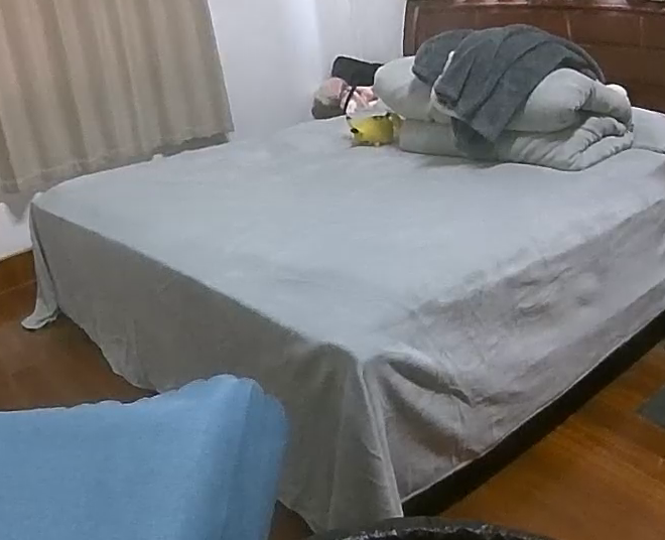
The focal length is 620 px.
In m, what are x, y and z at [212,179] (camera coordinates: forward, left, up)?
(1.820, 0.350, 0.274)

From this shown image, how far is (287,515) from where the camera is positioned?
3.469 ft

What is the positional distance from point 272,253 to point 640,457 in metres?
0.90

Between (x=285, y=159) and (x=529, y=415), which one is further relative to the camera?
(x=285, y=159)

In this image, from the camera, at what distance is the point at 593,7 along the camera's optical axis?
226.3 centimetres

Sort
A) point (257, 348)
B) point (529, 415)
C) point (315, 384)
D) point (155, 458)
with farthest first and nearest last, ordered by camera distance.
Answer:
point (529, 415) → point (257, 348) → point (315, 384) → point (155, 458)

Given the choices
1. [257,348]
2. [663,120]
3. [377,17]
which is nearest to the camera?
[257,348]

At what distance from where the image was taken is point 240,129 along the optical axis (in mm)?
3116

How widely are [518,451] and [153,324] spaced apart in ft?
2.84

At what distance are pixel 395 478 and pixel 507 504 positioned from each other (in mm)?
341

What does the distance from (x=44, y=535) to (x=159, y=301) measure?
0.90m

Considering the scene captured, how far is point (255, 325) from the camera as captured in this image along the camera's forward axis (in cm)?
99.7

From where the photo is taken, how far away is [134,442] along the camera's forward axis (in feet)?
1.81

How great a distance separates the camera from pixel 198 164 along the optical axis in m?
2.08

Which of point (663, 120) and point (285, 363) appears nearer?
point (285, 363)

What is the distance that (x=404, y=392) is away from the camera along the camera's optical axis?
88.0cm

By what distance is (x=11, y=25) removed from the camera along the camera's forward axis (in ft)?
7.17

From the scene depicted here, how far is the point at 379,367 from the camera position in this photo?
0.84 meters

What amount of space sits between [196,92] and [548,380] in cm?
223.3

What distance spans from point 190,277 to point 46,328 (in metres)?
1.20

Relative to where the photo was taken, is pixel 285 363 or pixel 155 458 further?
pixel 285 363

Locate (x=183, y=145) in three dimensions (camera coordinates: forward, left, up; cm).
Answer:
(286.0, 68.2, 60.7)

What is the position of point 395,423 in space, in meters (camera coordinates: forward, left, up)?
(0.880, -0.095, -0.219)
